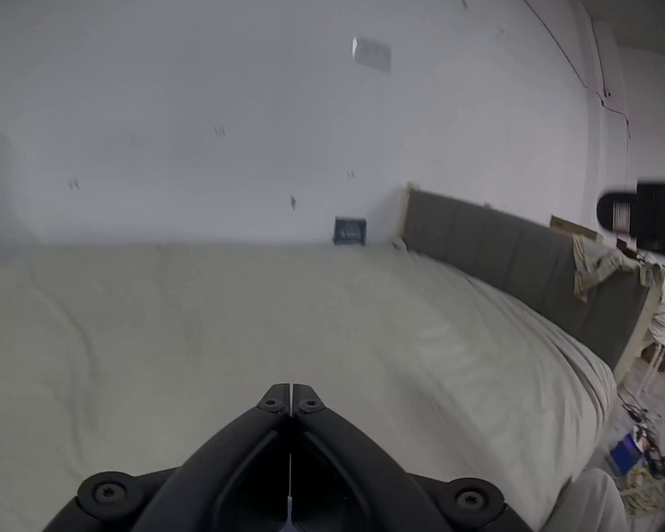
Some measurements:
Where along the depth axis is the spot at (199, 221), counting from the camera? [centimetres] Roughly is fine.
99
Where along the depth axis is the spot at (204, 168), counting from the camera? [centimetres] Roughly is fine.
92
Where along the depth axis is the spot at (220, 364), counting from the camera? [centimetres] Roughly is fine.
39
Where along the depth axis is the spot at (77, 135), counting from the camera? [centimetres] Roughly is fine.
62
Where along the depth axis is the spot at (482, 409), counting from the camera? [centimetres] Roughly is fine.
39
